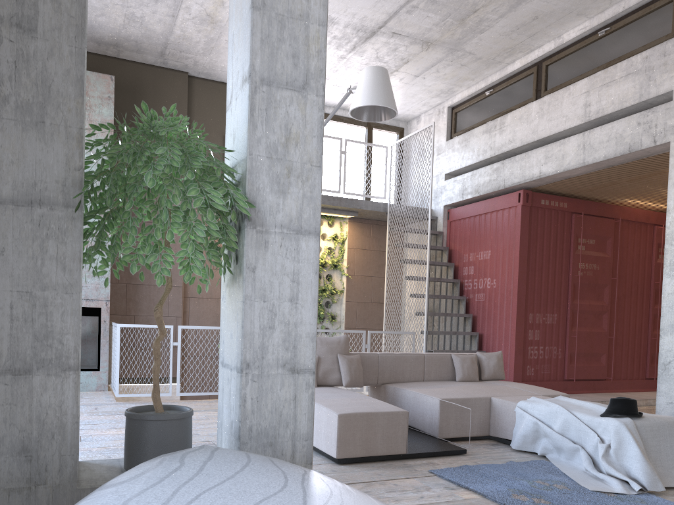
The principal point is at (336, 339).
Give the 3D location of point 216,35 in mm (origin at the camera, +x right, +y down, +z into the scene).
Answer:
(-1714, -4312, 8191)

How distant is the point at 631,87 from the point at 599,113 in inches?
19.1

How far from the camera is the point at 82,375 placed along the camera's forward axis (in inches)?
325

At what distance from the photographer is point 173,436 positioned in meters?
2.86

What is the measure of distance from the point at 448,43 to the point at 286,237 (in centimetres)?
662

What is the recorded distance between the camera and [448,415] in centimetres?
559

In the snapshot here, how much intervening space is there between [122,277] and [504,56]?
671 centimetres

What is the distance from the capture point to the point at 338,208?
9994 mm

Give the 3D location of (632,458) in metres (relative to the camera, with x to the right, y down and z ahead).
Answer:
(2.19, 0.88, 4.27)

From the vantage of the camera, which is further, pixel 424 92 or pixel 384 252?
pixel 384 252

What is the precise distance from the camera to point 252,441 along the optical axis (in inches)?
116

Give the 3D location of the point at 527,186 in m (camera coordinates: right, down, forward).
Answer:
(2.85, -2.29, 8.64)

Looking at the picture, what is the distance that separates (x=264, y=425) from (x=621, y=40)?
698 cm

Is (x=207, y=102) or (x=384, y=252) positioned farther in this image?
(x=384, y=252)

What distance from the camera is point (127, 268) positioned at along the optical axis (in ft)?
30.1

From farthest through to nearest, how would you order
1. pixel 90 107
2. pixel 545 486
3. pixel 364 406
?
pixel 90 107 → pixel 364 406 → pixel 545 486

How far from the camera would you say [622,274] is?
960 cm

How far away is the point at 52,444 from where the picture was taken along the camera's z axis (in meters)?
2.56

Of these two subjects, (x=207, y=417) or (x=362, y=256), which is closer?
(x=207, y=417)

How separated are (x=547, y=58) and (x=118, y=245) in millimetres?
7569

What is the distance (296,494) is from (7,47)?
2.20 metres

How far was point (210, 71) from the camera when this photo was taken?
9393 millimetres

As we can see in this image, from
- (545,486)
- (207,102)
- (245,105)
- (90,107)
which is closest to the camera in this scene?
(245,105)
